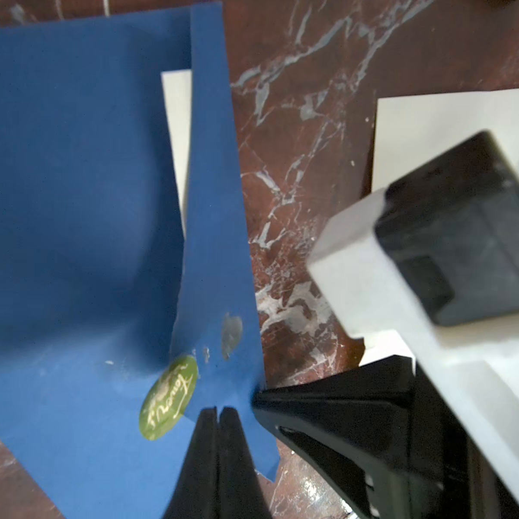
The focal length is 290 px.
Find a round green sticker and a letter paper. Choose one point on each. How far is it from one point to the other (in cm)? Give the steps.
Round green sticker: at (169, 397), depth ~ 11.2 cm
Letter paper: at (177, 126), depth ~ 9.8 cm
Gap across the image ~ 9.2 cm
Depth gap = 11.2 - 9.8 = 1.4 cm
Total distance = sqrt(gap across the image**2 + depth gap**2) = sqrt(9.2**2 + 1.4**2) = 9.3 cm
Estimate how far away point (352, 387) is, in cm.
12.5
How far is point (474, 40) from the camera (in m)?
0.150
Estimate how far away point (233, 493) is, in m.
0.062
